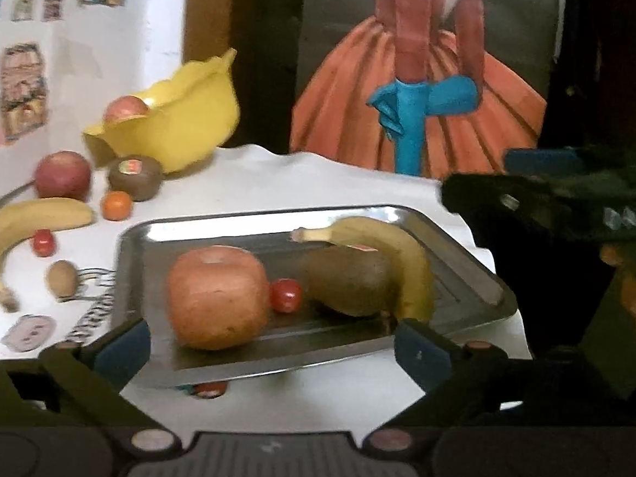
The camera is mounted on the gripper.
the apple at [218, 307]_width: 61mm
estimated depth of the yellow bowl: 445mm
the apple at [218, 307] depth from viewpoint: 223mm
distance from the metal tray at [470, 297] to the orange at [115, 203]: 346mm
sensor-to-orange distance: 393mm
